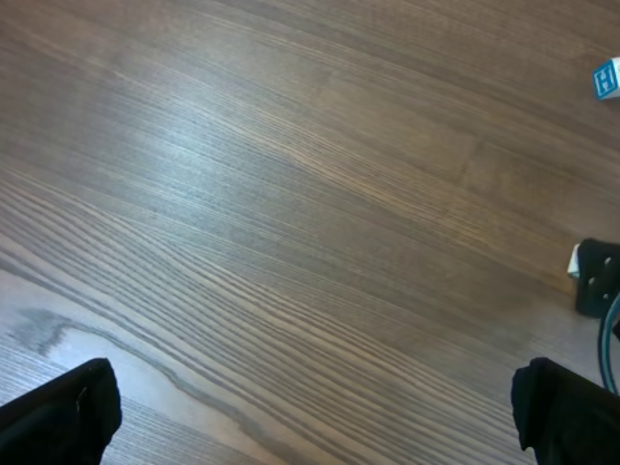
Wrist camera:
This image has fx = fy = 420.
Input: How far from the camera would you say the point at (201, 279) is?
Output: About 41.1 cm
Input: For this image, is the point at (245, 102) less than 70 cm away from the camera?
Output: Yes
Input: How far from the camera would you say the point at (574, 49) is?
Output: About 42.5 cm
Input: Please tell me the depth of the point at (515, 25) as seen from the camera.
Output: About 42.9 cm
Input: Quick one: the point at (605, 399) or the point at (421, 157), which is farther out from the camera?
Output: The point at (421, 157)
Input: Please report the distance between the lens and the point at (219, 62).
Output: About 43.1 cm
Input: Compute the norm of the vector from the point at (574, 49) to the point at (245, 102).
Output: About 34.6 cm
